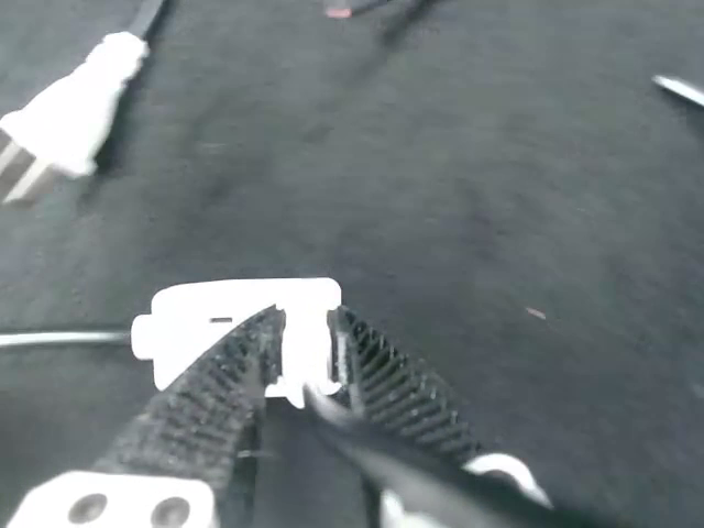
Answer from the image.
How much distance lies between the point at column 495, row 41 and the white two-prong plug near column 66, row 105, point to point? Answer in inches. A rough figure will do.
5
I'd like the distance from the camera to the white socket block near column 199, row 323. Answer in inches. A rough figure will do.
5
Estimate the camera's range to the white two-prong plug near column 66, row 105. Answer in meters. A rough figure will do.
0.14
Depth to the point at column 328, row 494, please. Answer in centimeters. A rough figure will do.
15
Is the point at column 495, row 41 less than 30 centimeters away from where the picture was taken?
yes
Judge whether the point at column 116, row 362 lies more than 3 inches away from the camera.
yes
